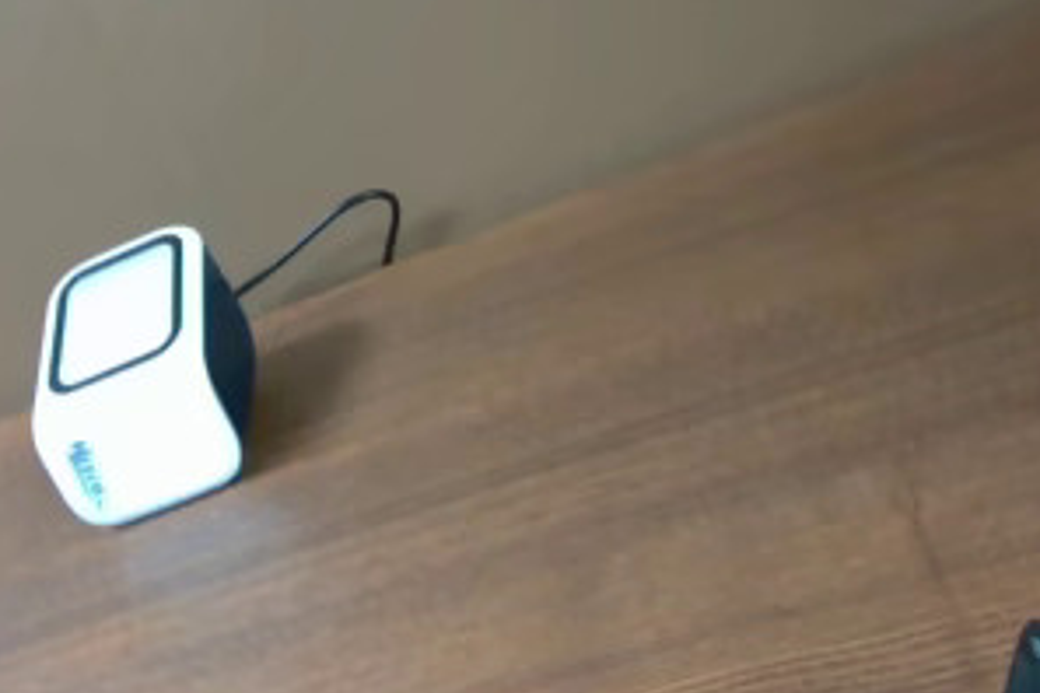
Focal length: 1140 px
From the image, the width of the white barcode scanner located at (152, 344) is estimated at 0.108 metres.
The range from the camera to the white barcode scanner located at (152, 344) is 0.514 metres.
